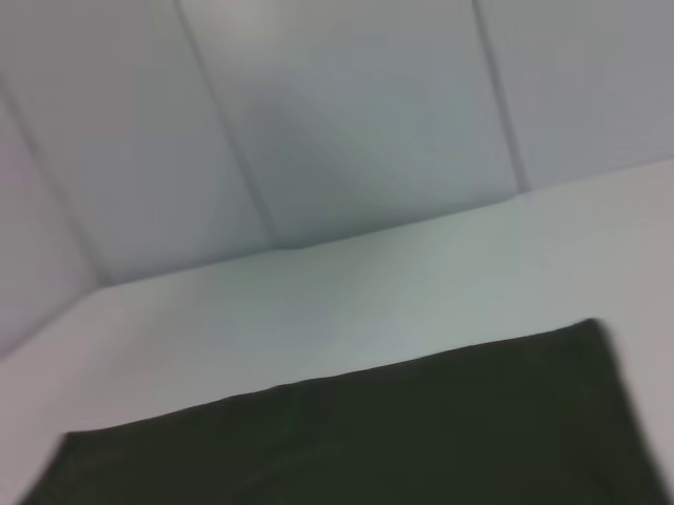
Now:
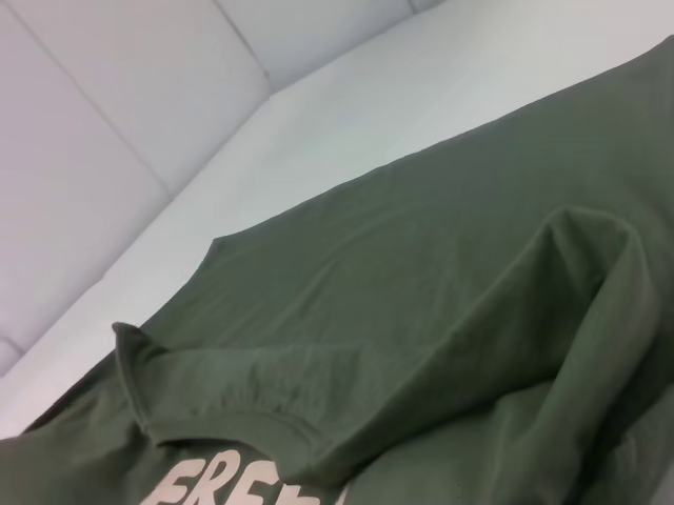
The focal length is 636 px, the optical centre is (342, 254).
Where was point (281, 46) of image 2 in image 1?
[121, 242]
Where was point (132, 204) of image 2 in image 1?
out of view
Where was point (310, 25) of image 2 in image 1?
[160, 229]
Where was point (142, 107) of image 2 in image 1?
out of view
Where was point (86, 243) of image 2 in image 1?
out of view
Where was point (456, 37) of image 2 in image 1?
[325, 309]
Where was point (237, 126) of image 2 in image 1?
[41, 324]
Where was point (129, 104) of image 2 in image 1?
out of view
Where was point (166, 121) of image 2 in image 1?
out of view
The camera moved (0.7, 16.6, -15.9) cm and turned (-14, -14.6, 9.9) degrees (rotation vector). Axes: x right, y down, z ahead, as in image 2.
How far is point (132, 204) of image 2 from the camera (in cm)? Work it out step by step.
Same point in image 1: out of view, so can't triangulate
Estimated depth ≈ 111.4 cm
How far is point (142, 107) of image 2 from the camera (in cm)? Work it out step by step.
Same point in image 1: out of view, so can't triangulate
Estimated depth ≈ 115.8 cm
